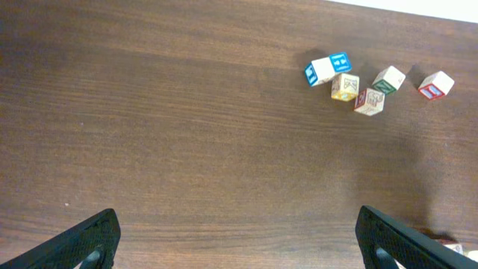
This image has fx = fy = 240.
Q: L/R offset to the blue-and-white block at (319,69) from the tips? (Unit: millimeters) A rough figure will do. Write numbers in words.
A: one hundred twenty-one millimetres right
Q: How far forward, along the gripper's axis, is the blue-and-white block at (319,69) from the tips of the jaws? (Unit: millimeters) A rough figure will do. Write numbers in words.
A: three hundred five millimetres
